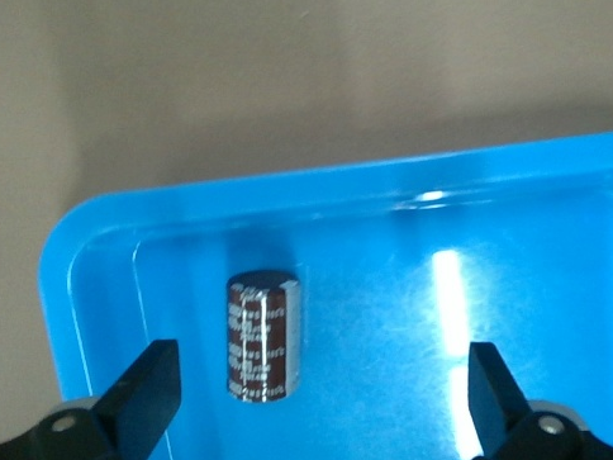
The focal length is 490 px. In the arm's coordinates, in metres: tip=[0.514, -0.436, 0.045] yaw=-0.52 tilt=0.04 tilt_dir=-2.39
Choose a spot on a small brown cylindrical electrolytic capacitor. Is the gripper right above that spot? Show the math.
Small brown cylindrical electrolytic capacitor: at (265, 297)
Going straight down, the gripper lands at: (333, 307)
Error right in the image ≈ -0.024 m
Error up in the image ≈ 0.016 m
Image right, in the arm's axes = (cos(yaw), sin(yaw)) = (cos(-0.52), sin(-0.52)) = (0.868, -0.497)
Image up, in the arm's axes = (-sin(yaw), cos(yaw)) = (0.497, 0.868)
Move = error right × image right + error up × image up = -0.024 × (0.868, -0.497) + 0.016 × (0.497, 0.868) = (-0.013, 0.026) m
Goal = tip + move = (0.514, -0.436) + (-0.013, 0.026) = (0.501, -0.410) m
Length of the move = √((-0.013)² + 0.026²) = 0.029 m
Lined up (within 0.02 m)? 0.029 ≥ 0.02, so no
